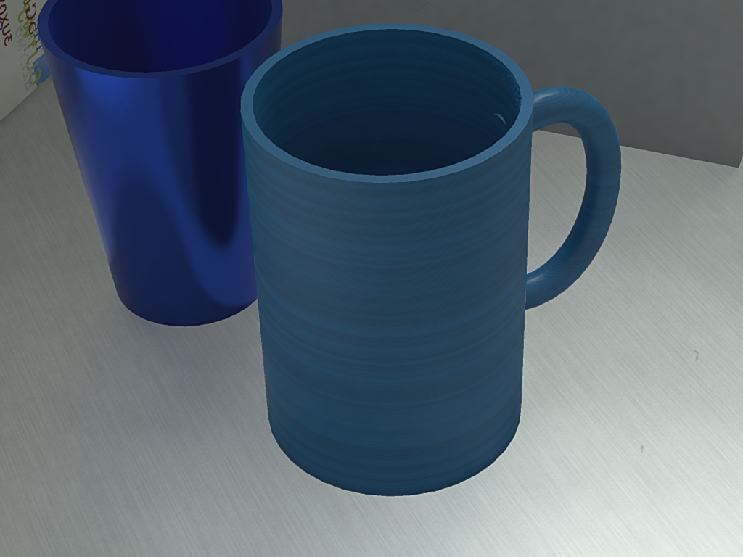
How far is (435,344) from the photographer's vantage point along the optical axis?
0.43m

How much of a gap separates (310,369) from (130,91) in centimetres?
9.1

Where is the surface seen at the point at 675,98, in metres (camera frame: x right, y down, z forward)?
(0.104, -0.061, 0.574)

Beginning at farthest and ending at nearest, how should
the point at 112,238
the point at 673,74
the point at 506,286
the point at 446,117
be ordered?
the point at 673,74, the point at 112,238, the point at 446,117, the point at 506,286

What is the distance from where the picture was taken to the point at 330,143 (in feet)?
1.55

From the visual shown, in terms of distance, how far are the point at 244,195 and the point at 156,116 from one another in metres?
0.04

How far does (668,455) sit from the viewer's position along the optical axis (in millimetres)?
474

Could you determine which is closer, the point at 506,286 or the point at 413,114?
the point at 506,286

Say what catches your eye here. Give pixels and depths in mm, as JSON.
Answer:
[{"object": "cup", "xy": [164, 142], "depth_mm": 470}]

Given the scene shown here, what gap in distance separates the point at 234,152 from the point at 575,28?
149 millimetres

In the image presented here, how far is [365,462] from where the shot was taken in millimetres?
457

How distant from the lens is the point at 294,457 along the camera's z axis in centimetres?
47.3

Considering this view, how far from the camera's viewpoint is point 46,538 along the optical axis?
455 mm

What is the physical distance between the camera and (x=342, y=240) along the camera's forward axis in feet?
1.35

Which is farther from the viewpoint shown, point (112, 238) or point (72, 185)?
point (72, 185)

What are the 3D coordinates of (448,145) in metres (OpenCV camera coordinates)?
(0.021, -0.037, 0.471)

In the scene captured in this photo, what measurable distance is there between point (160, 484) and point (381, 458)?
64 mm

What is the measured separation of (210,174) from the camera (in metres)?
0.48
